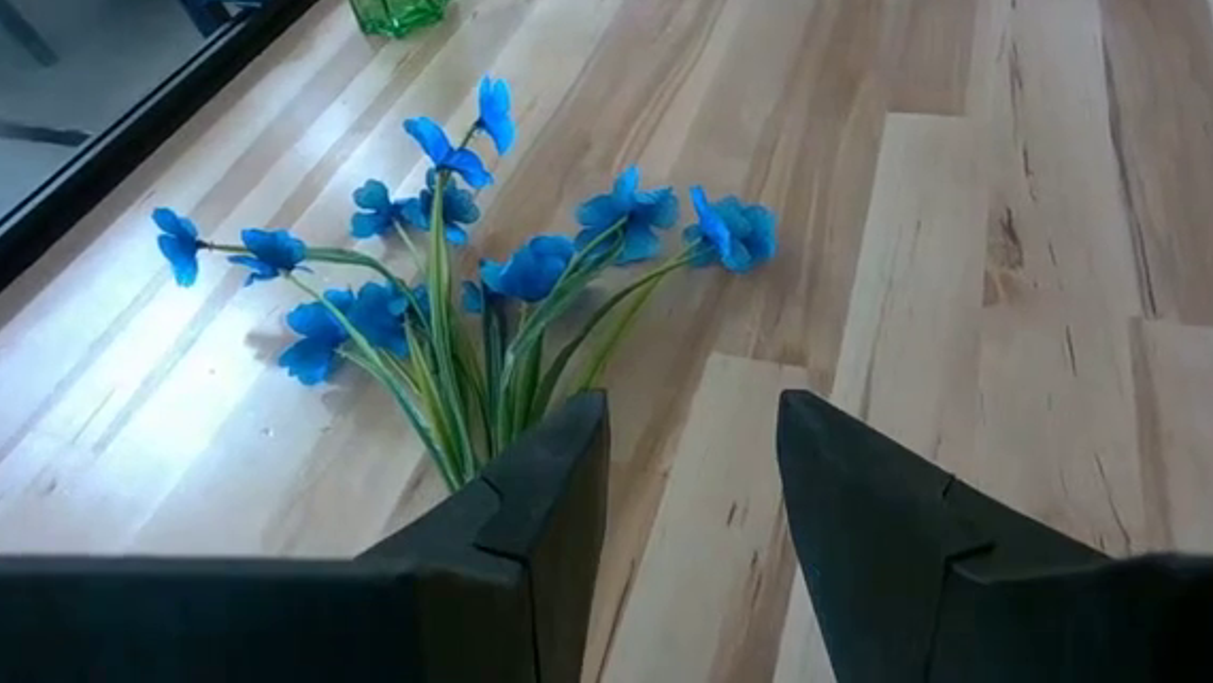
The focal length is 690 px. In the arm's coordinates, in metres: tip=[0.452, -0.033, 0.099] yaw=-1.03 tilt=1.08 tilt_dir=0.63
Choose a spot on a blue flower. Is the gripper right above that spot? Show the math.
Blue flower: pixel (177, 239)
Spot straight below the gripper: (748, 631)
Gap right in the image ≈ -0.217 m
Gap up in the image ≈ 0.152 m
Image right, in the arm's axes = (cos(yaw), sin(yaw)) = (cos(-1.03), sin(-1.03)) = (0.515, -0.857)
Image up, in the arm's axes = (-sin(yaw), cos(yaw)) = (0.857, 0.515)
Move = gap right × image right + gap up × image up = -0.217 × (0.515, -0.857) + 0.152 × (0.857, 0.515) = (0.019, 0.264) m
Target = tip + move = (0.452, -0.033) + (0.019, 0.264) = (0.471, 0.231) m
Length of the move = √(0.019² + 0.264²) = 0.265 m
Lined up (within 0.02 m)? 0.265 ≥ 0.02, so no
